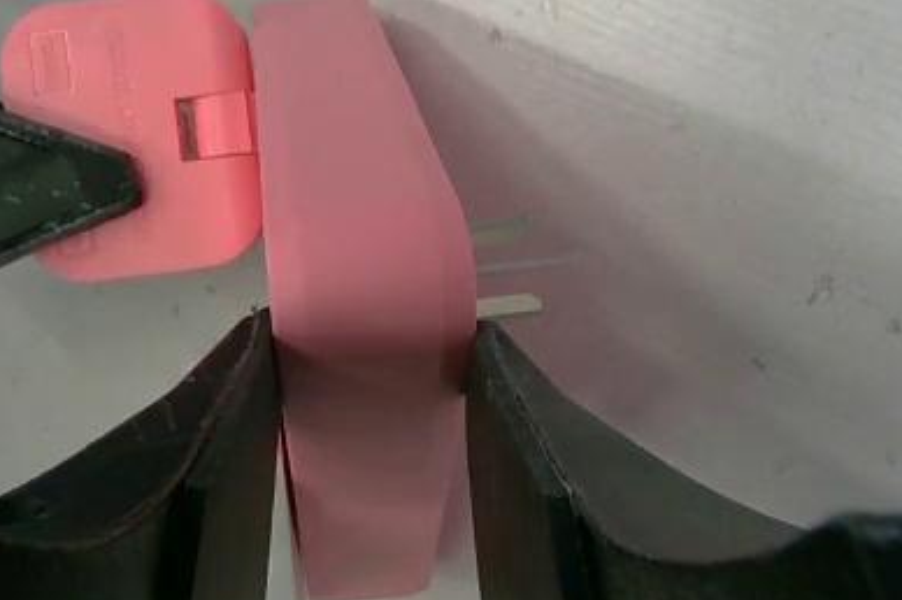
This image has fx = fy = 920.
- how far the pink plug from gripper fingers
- Roughly 93 mm.
